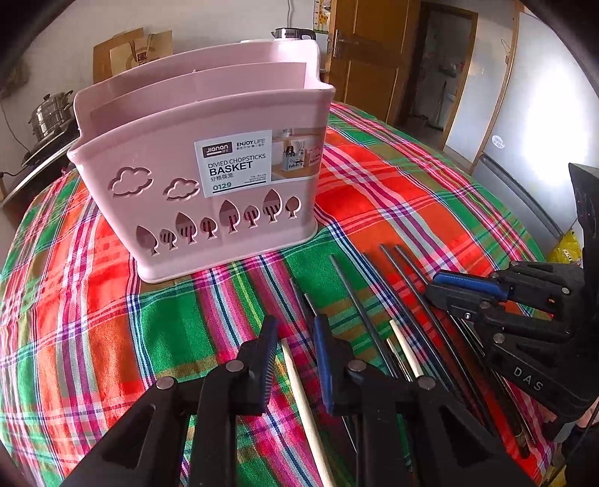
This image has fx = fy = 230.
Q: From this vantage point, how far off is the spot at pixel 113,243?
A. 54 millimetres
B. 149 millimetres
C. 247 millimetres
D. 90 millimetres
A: B.
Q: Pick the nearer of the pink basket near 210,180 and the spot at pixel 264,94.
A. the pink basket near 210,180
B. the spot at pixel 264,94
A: B.
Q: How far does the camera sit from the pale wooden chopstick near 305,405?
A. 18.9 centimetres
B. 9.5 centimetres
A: B.
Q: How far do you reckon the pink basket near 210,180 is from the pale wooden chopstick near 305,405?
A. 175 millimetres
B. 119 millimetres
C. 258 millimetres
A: B.
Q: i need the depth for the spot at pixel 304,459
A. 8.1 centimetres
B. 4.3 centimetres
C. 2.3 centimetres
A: A.
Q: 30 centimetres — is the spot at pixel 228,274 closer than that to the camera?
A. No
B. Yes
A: B.
